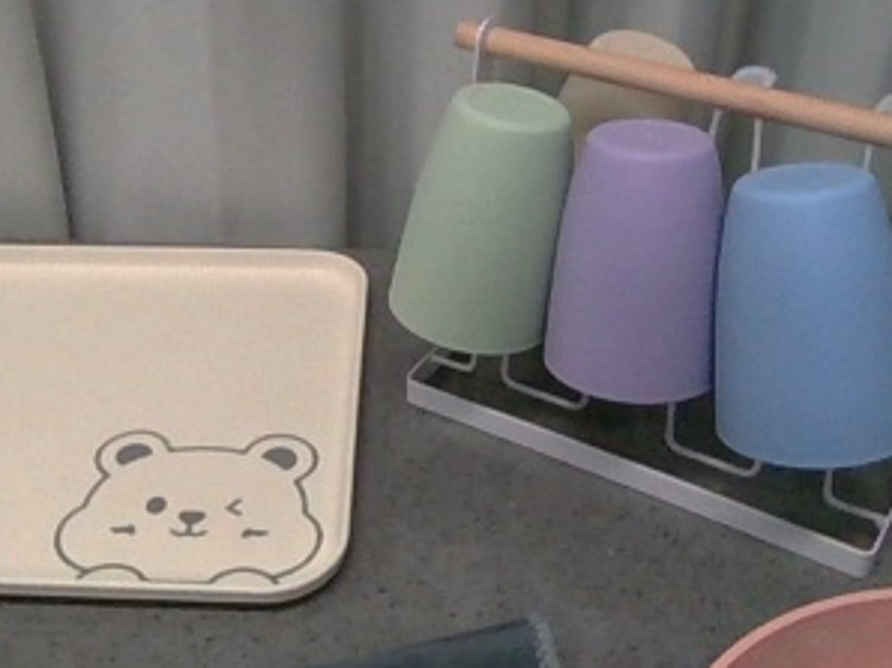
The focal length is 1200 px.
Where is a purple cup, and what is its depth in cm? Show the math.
Position in the image: (630, 313)
Edges: (625, 403), (644, 122)
Apparent size = sqrt((644 - 625)**2 + (403 - 122)**2) = 282 px
True size ~ 11.8 cm
Distance from the camera = focal length * true size / apparent size = 1200 * 11.8 / 282 = 50.2 cm
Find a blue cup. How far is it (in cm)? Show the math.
Position in the image: (815, 390)
Edges: (817, 163), (817, 468)
Apparent size = 468 - 163 = 305 px
True size ~ 11.8 cm
Distance from the camera = focal length * true size / apparent size = 1200 * 11.8 / 305 = 46.4 cm
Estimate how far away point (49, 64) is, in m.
0.718
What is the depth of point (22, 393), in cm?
61.8
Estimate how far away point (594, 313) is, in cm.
50.0
